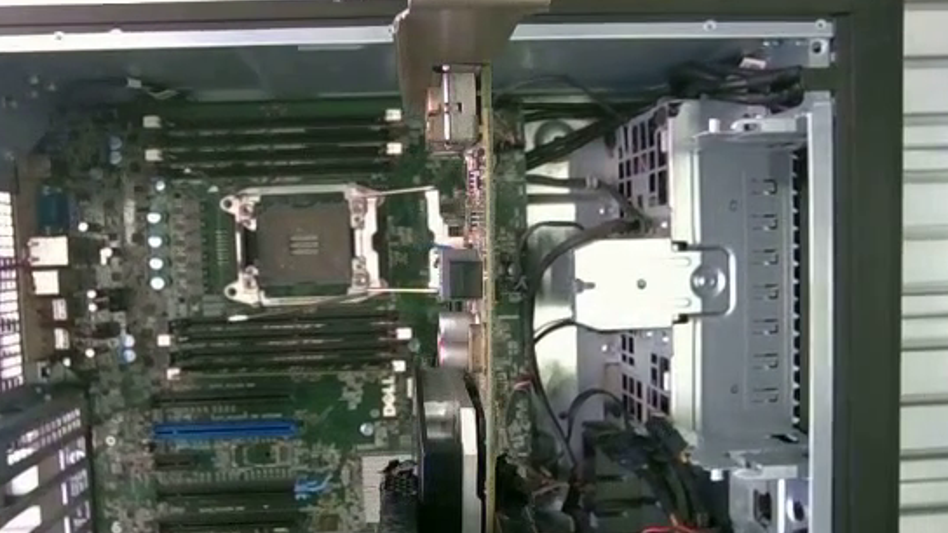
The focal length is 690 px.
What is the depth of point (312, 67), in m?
0.368
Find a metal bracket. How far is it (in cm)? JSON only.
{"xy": [635, 283], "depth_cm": 36.7}
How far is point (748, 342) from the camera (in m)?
0.371
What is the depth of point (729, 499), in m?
0.374
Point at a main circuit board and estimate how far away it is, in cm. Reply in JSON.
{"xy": [246, 307], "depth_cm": 43.8}
